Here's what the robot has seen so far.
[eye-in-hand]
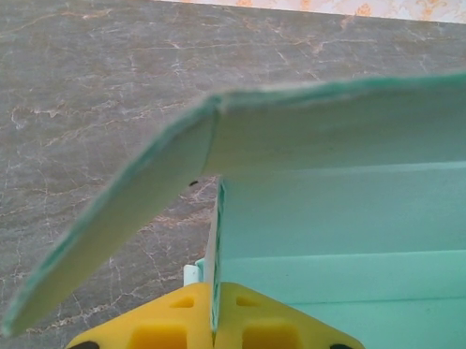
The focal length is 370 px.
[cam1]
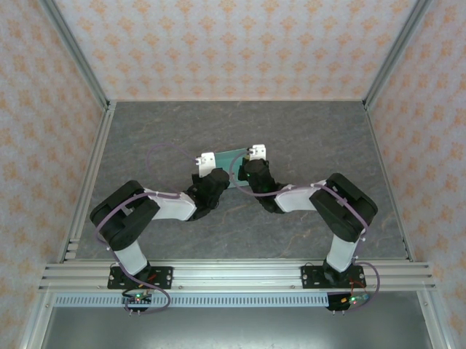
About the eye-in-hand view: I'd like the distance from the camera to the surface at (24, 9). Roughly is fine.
39 cm
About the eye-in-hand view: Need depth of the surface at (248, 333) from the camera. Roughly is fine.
7 cm
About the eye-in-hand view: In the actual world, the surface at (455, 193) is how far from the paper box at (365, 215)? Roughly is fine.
3 cm
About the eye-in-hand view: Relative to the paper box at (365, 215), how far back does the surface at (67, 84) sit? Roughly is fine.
18 cm
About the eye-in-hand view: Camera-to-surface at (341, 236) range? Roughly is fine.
14 cm
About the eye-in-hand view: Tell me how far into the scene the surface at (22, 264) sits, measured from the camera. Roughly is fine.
19 cm
